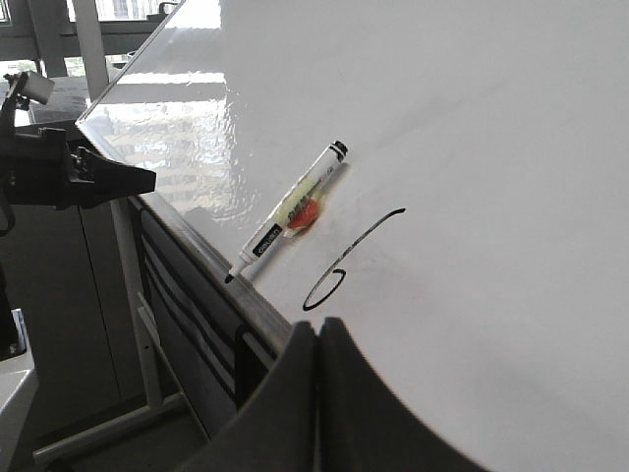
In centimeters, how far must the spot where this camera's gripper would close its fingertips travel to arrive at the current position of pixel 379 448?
5.4

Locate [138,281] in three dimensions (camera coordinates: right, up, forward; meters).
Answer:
(-0.408, -0.127, 1.094)

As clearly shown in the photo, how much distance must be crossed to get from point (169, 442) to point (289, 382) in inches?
52.90

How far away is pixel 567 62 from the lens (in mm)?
312

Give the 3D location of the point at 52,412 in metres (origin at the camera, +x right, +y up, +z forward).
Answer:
(-0.637, -0.447, 1.163)

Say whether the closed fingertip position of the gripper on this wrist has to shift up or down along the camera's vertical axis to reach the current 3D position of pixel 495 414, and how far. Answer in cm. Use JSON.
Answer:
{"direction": "down", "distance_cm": 5.7}

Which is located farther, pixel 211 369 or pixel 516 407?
pixel 211 369

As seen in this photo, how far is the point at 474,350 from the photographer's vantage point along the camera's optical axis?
0.251m

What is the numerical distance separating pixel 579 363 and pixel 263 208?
0.275 metres

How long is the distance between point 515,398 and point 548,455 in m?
0.027

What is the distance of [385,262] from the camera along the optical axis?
314 mm

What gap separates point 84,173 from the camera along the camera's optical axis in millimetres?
424

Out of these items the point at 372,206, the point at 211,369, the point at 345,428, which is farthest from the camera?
the point at 211,369

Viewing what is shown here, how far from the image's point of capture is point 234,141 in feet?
1.720

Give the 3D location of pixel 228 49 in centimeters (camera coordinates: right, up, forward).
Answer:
(-12.3, 24.0, 65.9)

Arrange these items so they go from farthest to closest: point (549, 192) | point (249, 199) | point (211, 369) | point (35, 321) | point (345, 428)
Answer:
1. point (35, 321)
2. point (211, 369)
3. point (249, 199)
4. point (549, 192)
5. point (345, 428)

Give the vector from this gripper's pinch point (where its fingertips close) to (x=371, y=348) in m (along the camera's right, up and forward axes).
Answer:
(0.031, -0.041, 0.170)

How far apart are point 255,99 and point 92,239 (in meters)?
0.697

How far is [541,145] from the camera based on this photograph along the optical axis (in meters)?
0.292

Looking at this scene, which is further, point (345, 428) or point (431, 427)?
point (431, 427)

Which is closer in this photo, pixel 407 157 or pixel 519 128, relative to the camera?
pixel 519 128

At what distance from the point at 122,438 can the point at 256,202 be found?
1110mm

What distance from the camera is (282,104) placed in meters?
0.499

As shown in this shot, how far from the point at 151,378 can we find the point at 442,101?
1.118 metres

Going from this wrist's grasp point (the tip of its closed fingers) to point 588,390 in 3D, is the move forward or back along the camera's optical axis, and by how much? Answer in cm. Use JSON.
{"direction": "forward", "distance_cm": 9.5}

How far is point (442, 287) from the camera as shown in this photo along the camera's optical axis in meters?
0.280

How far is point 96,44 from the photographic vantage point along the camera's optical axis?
870 millimetres
